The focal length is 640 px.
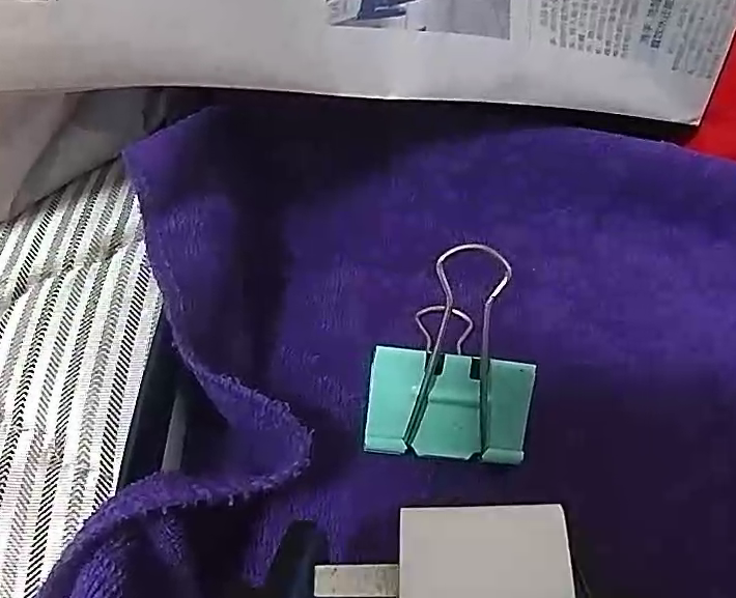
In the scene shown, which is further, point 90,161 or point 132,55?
point 90,161

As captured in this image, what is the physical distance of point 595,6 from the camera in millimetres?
193

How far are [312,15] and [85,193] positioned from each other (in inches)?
4.82

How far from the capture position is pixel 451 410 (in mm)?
155

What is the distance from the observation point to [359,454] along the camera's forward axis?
0.158 m

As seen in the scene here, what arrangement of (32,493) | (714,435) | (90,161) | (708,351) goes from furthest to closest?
1. (90,161)
2. (708,351)
3. (714,435)
4. (32,493)

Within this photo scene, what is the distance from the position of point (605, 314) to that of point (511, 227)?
4.5 centimetres

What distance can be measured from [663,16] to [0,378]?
25.3 cm

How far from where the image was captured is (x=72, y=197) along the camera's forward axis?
231 mm

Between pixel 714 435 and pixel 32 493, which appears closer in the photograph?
pixel 32 493

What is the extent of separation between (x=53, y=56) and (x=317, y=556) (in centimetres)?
11.1

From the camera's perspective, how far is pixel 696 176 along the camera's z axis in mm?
221

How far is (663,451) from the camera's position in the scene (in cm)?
16.5

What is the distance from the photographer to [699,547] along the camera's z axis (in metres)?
0.144

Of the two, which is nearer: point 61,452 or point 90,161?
point 61,452

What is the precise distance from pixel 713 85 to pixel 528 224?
0.098 m

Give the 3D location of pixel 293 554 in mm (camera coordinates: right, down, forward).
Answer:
(-13, 43, 101)

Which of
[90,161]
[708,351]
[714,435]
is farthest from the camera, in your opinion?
[90,161]

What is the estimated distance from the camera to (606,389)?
7.02 inches

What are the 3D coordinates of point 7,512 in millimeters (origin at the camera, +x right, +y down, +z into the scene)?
(-98, 53, 144)

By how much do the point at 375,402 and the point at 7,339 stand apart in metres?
0.124

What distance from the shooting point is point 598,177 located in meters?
0.220

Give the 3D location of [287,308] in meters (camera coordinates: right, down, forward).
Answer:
(-0.024, 0.003, 0.187)
